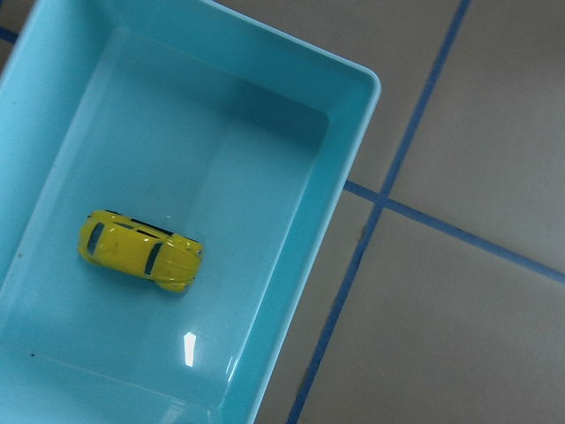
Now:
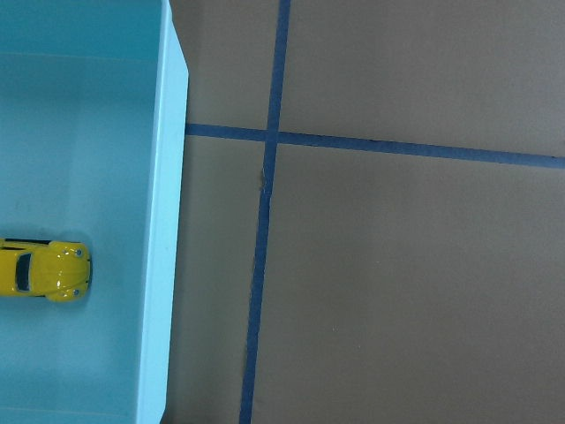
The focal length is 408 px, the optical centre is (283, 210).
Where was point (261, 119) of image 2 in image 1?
[377, 183]
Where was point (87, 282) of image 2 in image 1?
[193, 279]
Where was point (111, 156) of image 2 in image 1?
[244, 175]
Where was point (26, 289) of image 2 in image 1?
[148, 273]
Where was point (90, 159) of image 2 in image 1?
[225, 171]
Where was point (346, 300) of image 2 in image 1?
[399, 354]
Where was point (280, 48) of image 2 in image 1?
[410, 129]
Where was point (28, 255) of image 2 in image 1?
[160, 244]
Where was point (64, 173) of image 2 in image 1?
[198, 176]
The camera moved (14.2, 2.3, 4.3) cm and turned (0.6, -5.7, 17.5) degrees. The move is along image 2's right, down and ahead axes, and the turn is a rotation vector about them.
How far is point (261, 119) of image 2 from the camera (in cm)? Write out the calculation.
Match in image 1: (377, 183)
Lens distortion: small
Corrected for the turn = (377, 183) rotated by (-0.6, 5.7, -17.5) degrees = (408, 153)
Disparity in x = 408 - 261 = 147 px
Pixels from centre = 408 - 283 = 125 px
Depth = (focal length * move right - pixels from centre * move ahead) / disparity = (408 * 14.2 - 125 * 4.3) / 147 = (5793.6 - 537.5) / 147 = 5256.1 / 147 = 35.8 cm
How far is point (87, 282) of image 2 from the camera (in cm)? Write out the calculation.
Match in image 1: (193, 279)
Lens distortion: small
Corrected for the turn = (193, 279) rotated by (-0.6, 5.7, -17.5) degrees = (259, 300)
Disparity in x = 259 - 87 = 172 px
Pixels from centre = 259 - 283 = -24 px
Depth = (focal length * move right - pixels from centre * move ahead) / disparity = (408 * 14.2 - (-24) * 4.3) / 172 = (5793.6 - (-103.2)) / 172 = 5896.8 / 172 = 34.3 cm
